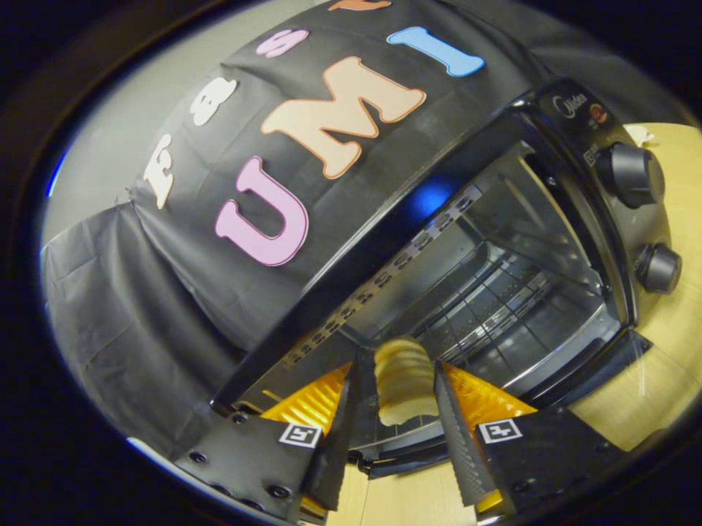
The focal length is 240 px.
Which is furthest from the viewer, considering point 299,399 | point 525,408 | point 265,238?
point 265,238

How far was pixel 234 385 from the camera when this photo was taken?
11.9cm

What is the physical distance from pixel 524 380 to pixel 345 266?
0.542ft

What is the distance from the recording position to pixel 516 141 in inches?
2.53

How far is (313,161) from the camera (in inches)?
21.01

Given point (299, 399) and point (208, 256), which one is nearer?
point (299, 399)

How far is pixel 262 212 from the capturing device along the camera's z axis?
0.62m

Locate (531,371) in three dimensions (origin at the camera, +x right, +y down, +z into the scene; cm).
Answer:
(13.0, 9.4, 12.2)

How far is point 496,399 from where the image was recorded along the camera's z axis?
0.08m

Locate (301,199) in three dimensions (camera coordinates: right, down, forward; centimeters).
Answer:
(-12.9, -18.1, 57.9)

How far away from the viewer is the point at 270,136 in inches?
20.71

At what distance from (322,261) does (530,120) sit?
601mm

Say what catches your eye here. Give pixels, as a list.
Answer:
- black toaster oven [567, 116]
- light wooden table [692, 307]
- wire rack [502, 303]

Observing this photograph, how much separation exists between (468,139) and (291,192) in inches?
22.18

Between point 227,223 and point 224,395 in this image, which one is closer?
point 224,395

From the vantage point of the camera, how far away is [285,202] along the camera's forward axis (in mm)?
591

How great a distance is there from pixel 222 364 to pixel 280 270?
1.534 ft

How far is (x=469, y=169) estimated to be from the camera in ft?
0.24
